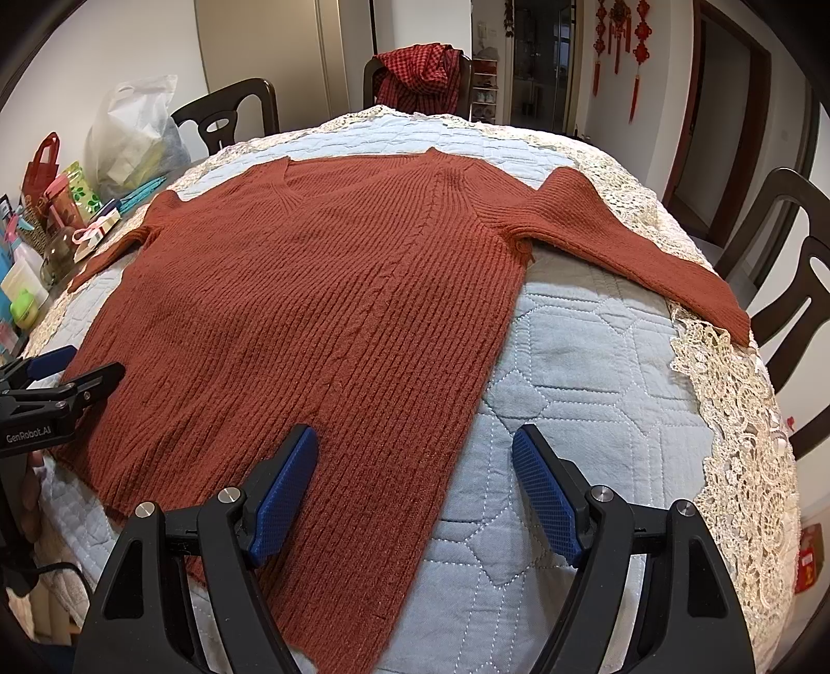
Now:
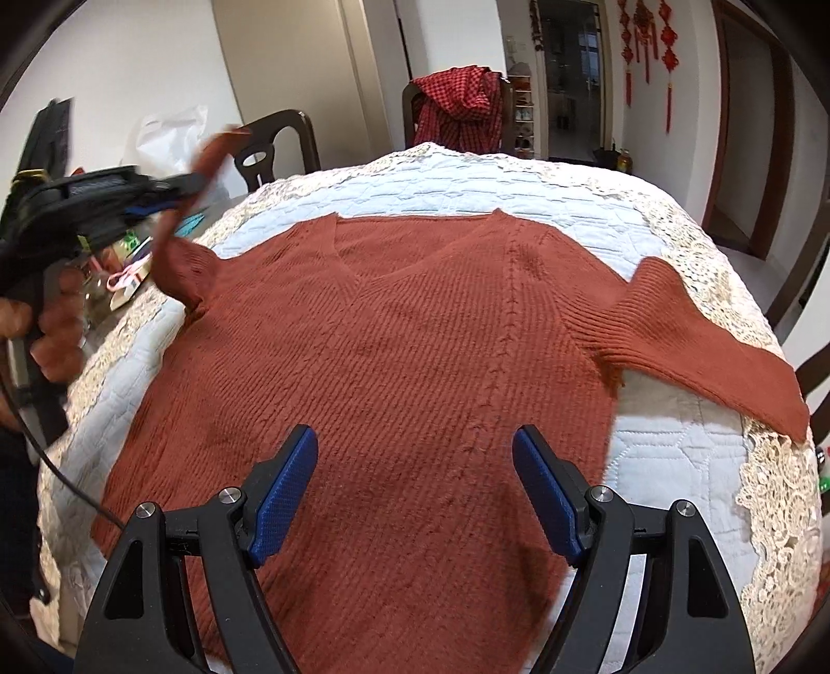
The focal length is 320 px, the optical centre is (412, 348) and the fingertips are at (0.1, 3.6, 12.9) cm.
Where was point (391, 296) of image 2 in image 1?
[327, 205]
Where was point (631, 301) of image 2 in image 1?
[539, 196]
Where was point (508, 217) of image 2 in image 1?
[440, 154]
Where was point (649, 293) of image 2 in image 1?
[556, 190]
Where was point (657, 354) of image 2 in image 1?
[564, 234]
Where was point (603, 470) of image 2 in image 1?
[513, 320]
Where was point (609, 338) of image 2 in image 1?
[516, 219]
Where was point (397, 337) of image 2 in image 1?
[328, 229]
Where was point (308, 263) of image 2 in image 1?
[259, 192]
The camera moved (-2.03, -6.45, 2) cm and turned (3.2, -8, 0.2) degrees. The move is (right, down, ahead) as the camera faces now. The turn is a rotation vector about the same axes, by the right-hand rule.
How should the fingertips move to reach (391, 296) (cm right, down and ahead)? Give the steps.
Match in image 1: (327, 205)
Lens distortion: too large to triangulate
Depth ≈ 22.5 cm
Right of the camera = (x − centre x) × depth / focal length = (391 − 412) × 22.5 / 320 = -1.5 cm
Down from the camera = (y − centre y) × depth / focal length = (296 − 348) × 22.5 / 320 = -3.7 cm
Offset = (right, down, depth) − fingertips = (-1.5, -3.7, 22.5) − (0.1, 3.6, 12.9) = (-1.6, -7.3, 9.6) cm
Between the fingers? no
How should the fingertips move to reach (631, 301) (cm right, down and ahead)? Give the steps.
Match in image 1: (539, 196)
Lens distortion: too large to triangulate
Depth ≈ 15.6 cm
Right of the camera ≈ 13.0 cm
Down from the camera ≈ -2.8 cm
Offset = (right, down, depth) − fingertips = (13.0, -2.8, 15.6) − (0.1, 3.6, 12.9) = (12.9, -6.4, 2.7) cm
Between the fingers? no
